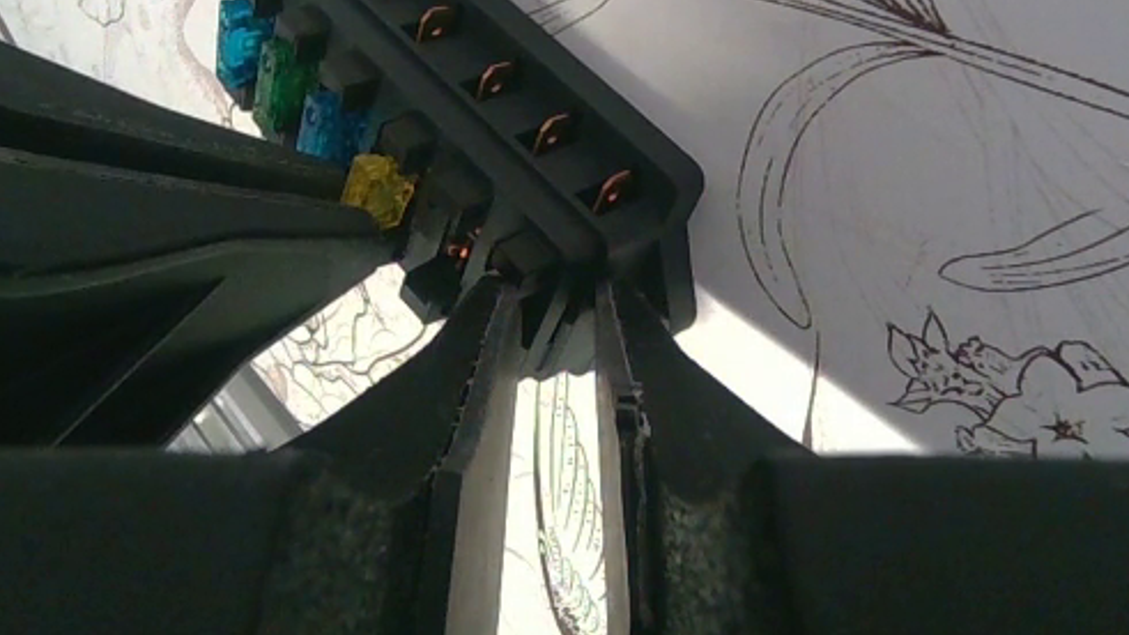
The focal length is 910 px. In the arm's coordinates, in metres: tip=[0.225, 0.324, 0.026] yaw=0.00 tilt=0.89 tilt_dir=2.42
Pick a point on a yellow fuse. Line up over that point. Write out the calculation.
Yellow fuse: at (380, 189)
Where the gripper would land: (628, 254)
Gap right in the image ≈ -0.025 m
Gap up in the image ≈ 0.016 m
Image right, in the arm's axes = (cos(yaw), sin(yaw)) = (cos(0.00), sin(0.00)) = (1.000, 0.000)
Image up, in the arm's axes = (-sin(yaw), cos(yaw)) = (0.000, 1.000)
Move = gap right · image right + gap up · image up = -0.025 · (1.000, 0.000) + 0.016 · (0.000, 1.000) = (-0.025, 0.016) m
Target = tip + move = (0.225, 0.324) + (-0.025, 0.016) = (0.200, 0.340) m
Distance to move = √((-0.025)² + 0.016²) = 0.030 m
Lined up before the move (within 0.02 m)? 0.030 ≥ 0.02, so no
